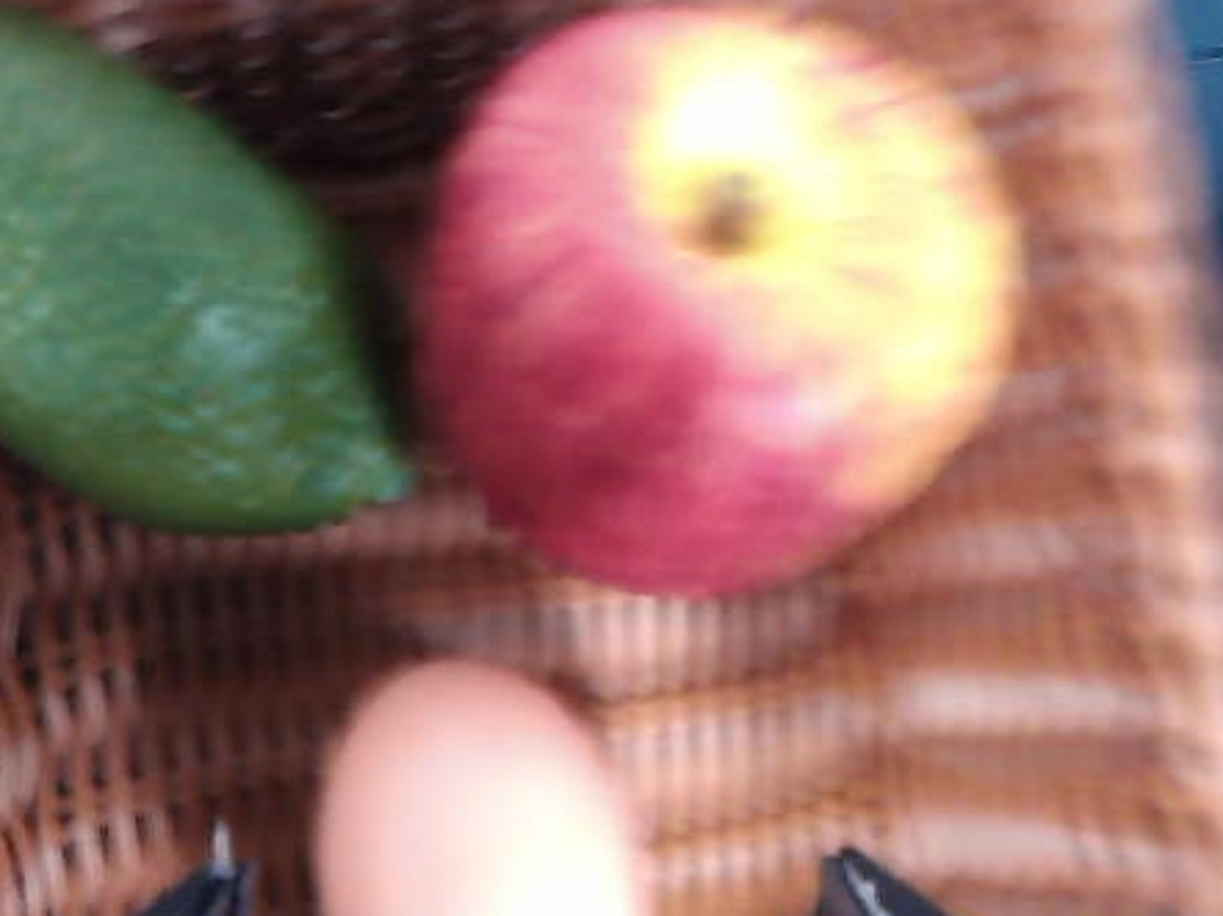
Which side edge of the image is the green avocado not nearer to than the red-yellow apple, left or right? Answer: Right
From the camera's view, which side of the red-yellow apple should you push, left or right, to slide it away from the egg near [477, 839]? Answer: Left
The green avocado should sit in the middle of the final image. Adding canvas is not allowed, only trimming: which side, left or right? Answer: Right
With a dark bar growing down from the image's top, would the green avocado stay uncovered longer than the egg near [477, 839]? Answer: No
